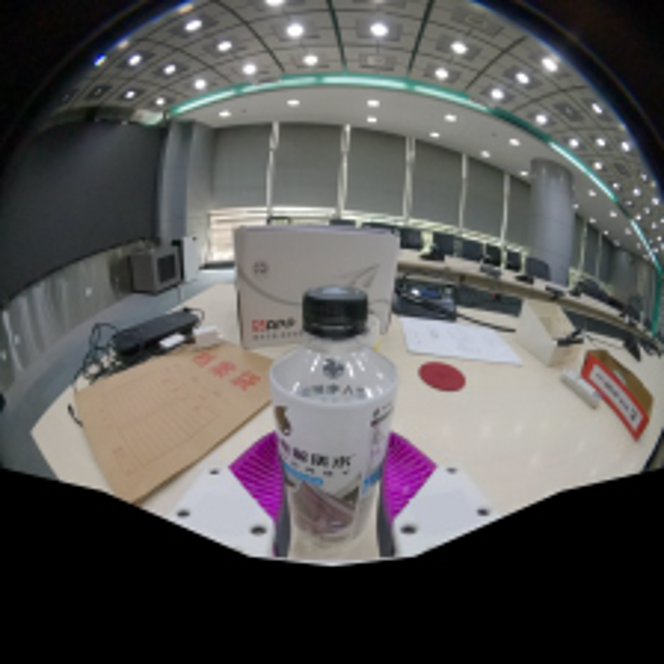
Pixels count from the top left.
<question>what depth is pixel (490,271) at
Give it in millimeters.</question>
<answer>1767 millimeters</answer>
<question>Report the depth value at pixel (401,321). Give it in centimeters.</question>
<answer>65.6 centimeters</answer>
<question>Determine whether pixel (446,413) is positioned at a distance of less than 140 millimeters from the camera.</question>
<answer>no</answer>
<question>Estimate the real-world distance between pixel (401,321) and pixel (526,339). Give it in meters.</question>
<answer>0.365 meters</answer>
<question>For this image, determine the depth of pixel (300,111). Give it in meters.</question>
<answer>3.257 meters</answer>
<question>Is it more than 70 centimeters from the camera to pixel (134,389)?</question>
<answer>no</answer>
